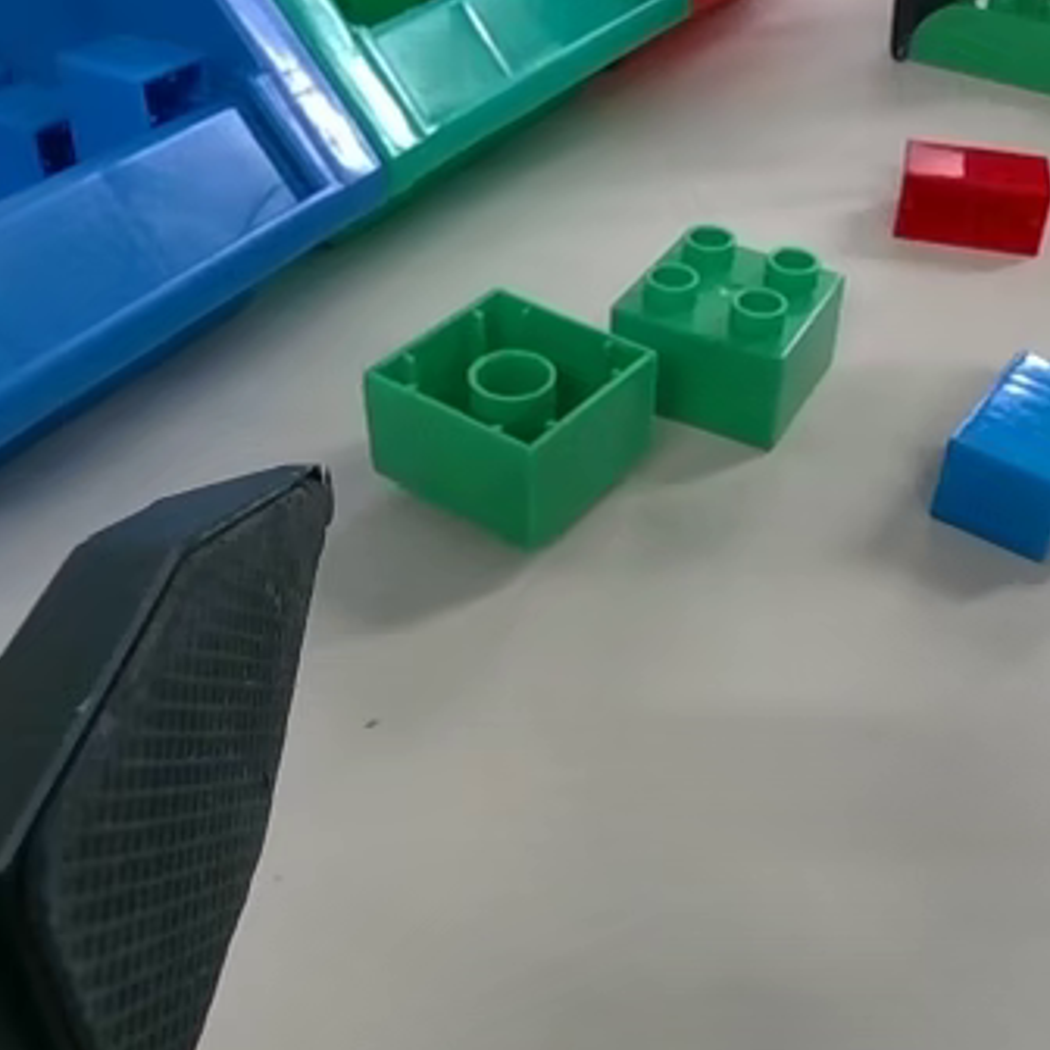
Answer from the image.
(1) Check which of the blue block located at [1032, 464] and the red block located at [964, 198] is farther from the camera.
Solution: I'd go with the red block.
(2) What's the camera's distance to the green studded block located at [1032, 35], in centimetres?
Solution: Somewhere near 33.2 centimetres.
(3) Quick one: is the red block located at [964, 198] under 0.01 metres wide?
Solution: No.
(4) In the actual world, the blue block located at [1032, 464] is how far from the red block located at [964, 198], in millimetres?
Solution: It's about 94 millimetres.
